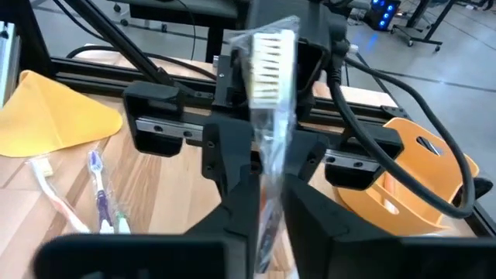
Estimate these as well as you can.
Determine if the toothbrush at [95, 161] is positioned left of the end effector. Yes or no? yes
what's the forward distance to the toothbrush at [95, 161] from the fingertips along the gripper's axis
A rough figure will do. 22 cm along the approach axis.
